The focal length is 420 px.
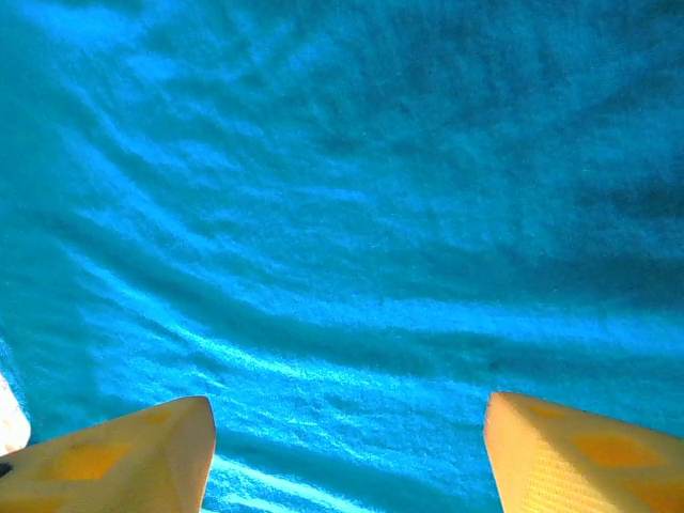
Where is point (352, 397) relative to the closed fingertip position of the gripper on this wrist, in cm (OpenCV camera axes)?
(0.2, 2.3, 8.0)

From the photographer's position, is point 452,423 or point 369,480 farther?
point 369,480

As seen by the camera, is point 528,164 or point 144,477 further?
point 528,164

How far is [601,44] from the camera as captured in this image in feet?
0.31

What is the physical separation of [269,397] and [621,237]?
6.28 inches

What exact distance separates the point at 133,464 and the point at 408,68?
0.11 metres

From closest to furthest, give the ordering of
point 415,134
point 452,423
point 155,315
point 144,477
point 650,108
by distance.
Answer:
point 144,477 → point 650,108 → point 415,134 → point 452,423 → point 155,315

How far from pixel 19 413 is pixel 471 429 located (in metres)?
0.45

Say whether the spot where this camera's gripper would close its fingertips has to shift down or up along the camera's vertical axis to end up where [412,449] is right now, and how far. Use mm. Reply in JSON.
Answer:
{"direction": "down", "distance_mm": 42}

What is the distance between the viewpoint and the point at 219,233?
0.575 ft

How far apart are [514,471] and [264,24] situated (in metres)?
0.14

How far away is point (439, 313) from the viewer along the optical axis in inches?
5.47

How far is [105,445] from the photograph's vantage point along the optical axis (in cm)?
7.1

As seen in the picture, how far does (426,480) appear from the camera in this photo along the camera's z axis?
0.17m

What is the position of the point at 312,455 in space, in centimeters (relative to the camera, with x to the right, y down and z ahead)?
(-1.6, 9.6, 20.0)

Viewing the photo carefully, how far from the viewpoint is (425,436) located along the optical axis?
0.528ft

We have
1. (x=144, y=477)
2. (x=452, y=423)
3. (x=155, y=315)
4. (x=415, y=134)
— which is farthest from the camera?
(x=155, y=315)

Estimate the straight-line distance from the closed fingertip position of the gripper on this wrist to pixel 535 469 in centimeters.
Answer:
3.9

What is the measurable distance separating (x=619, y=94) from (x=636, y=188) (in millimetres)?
23

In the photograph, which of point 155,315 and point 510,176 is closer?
point 510,176

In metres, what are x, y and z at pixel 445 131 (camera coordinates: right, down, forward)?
(0.028, -0.035, 0.117)

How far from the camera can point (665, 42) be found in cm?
8.8

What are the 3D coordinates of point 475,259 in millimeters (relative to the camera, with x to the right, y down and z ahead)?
(39, 1, 126)

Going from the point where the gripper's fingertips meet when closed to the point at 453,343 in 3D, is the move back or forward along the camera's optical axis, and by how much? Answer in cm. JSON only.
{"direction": "forward", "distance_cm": 4.7}

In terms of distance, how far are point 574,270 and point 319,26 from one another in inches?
4.00

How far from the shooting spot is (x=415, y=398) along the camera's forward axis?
157 millimetres

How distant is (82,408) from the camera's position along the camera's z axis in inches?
12.46
